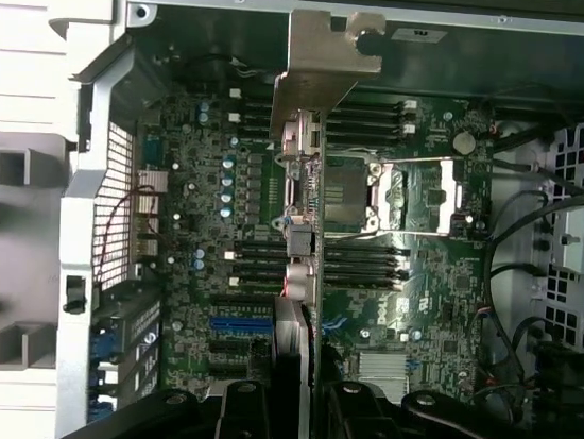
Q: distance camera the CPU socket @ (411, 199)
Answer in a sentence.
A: I'd estimate 14.7 inches.
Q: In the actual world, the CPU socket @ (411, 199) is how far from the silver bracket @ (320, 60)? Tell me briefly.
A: 11.1 inches
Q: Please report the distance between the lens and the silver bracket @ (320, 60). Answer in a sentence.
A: I'd say 4.4 inches.
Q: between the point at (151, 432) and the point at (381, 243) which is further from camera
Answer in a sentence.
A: That's the point at (381, 243).
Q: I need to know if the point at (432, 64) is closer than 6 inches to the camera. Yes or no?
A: no
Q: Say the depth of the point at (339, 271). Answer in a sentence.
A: I'd say 14.4 inches.
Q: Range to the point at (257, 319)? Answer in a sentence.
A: I'd say 14.1 inches.
